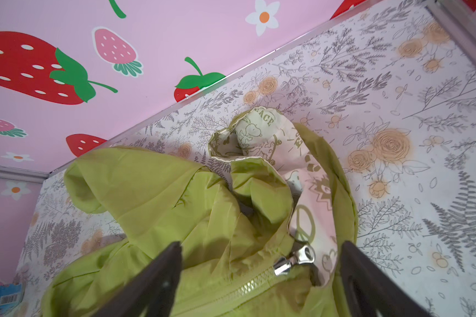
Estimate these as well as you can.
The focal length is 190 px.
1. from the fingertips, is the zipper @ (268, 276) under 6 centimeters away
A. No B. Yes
A
